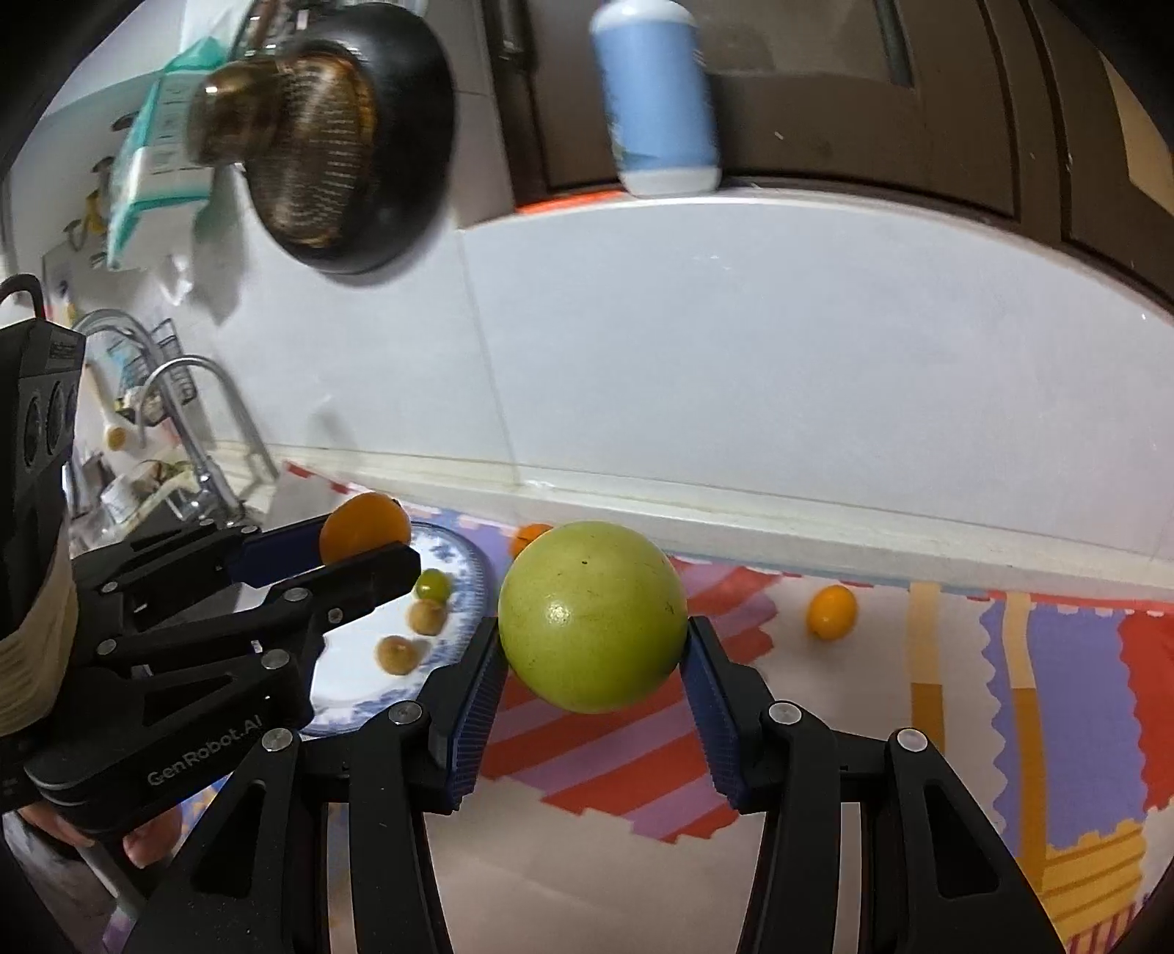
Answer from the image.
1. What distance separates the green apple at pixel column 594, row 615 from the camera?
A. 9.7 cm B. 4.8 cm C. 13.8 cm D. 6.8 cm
A.
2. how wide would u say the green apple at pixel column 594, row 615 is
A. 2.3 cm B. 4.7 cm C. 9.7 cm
B.
